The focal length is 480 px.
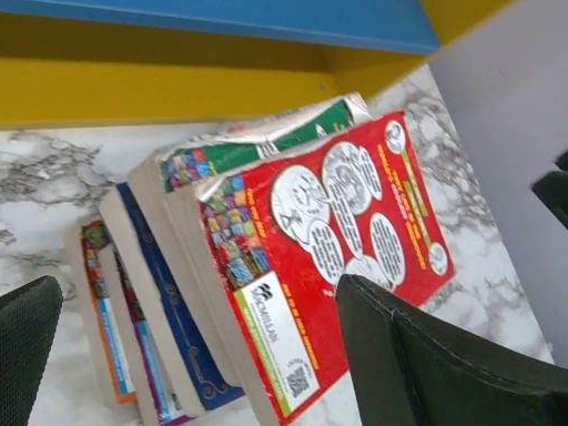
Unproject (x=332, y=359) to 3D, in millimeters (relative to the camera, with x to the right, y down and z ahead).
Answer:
(26, 81, 266)

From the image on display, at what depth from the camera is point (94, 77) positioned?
1.300 feet

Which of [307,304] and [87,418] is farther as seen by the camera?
[87,418]

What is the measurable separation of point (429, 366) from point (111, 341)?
277 mm

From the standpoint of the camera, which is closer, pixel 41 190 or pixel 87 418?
pixel 87 418

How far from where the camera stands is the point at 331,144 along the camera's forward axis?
298 mm

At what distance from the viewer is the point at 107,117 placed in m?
0.391

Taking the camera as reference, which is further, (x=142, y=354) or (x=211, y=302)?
(x=142, y=354)

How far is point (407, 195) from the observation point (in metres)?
0.348

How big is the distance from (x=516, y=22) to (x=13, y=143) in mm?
713

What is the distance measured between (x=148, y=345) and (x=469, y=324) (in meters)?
0.463

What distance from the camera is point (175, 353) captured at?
274mm

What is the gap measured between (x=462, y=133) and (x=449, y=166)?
11.2 centimetres

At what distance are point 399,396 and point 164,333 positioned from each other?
0.201m

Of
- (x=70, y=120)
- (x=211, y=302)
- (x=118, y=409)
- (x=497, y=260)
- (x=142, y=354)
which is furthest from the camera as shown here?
(x=497, y=260)

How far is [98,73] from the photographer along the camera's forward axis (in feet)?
1.311

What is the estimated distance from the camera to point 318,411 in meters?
0.440

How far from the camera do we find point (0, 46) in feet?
1.148

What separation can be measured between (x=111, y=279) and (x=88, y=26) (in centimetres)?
23.4

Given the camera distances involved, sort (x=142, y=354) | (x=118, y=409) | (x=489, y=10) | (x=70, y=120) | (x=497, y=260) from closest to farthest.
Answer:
(x=142, y=354) → (x=118, y=409) → (x=70, y=120) → (x=489, y=10) → (x=497, y=260)

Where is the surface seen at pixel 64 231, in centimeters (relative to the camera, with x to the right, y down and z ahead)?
(-16.6, 1.4, 34.5)

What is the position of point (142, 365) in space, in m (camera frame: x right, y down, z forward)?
(-0.093, 0.100, 0.303)

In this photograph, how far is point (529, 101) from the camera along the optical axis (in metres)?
0.753
